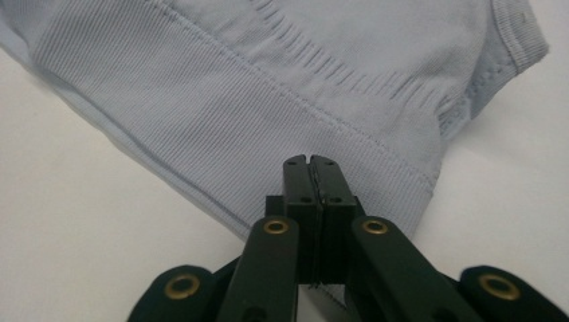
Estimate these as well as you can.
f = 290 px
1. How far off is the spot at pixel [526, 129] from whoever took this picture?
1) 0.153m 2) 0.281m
1)
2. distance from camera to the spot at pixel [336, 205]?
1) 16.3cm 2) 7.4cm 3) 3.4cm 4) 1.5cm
2)
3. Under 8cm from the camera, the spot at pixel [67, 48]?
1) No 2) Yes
1)
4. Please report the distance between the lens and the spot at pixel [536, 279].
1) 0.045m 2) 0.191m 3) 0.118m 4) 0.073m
3)
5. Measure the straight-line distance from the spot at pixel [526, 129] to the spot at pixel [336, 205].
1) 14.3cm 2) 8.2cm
1)
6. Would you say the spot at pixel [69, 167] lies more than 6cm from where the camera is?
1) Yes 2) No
1)
